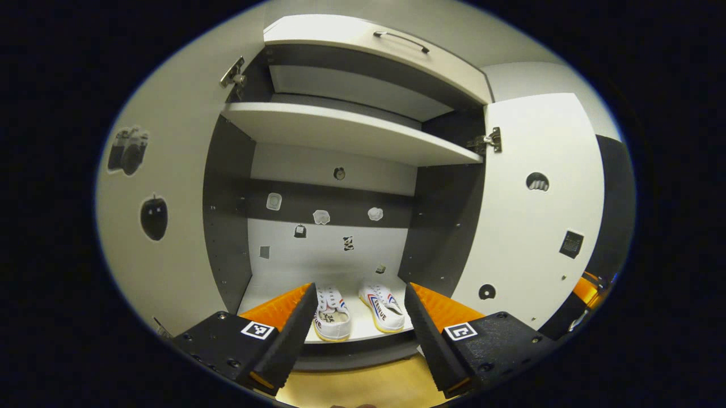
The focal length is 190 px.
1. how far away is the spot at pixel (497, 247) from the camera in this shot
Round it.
10 in
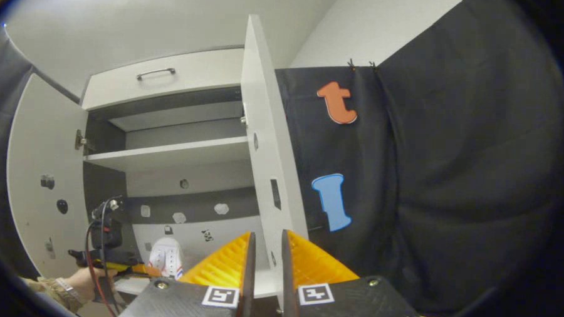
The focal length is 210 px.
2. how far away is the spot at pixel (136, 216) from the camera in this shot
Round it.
23 in
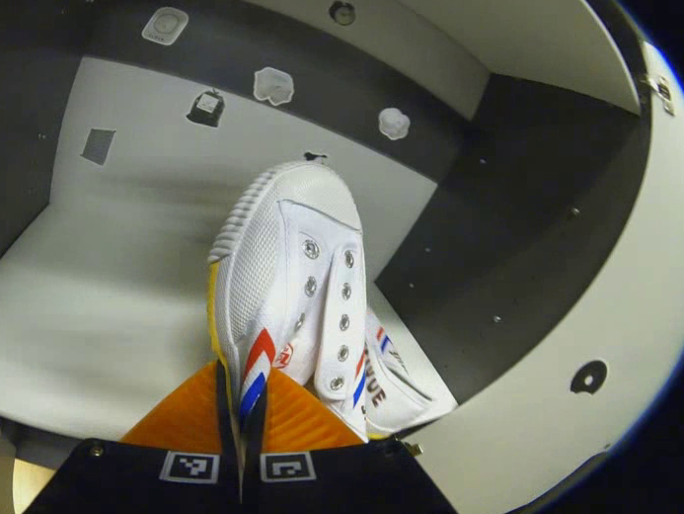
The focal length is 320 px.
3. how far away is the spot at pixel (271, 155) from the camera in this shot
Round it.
11 in
